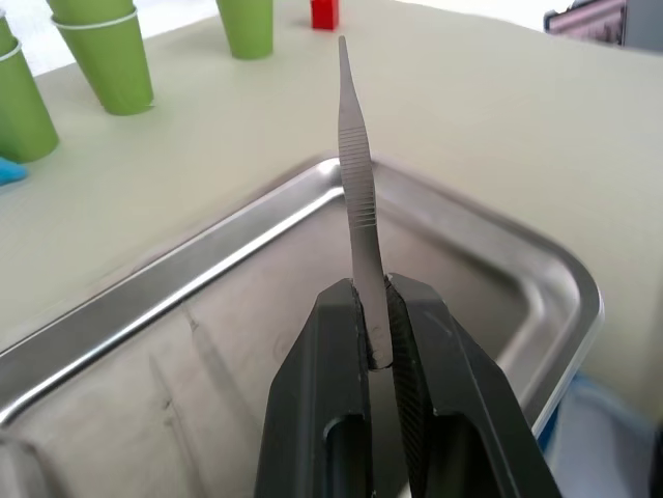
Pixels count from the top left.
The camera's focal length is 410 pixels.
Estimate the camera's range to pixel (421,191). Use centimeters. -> ~28.1 cm
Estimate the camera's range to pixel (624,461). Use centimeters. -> ~17.7 cm
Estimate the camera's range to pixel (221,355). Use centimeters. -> ~22.4 cm
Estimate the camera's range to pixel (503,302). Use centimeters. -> ~24.3 cm
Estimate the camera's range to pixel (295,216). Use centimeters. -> ~29.8 cm
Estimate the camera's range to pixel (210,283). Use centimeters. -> ~25.9 cm
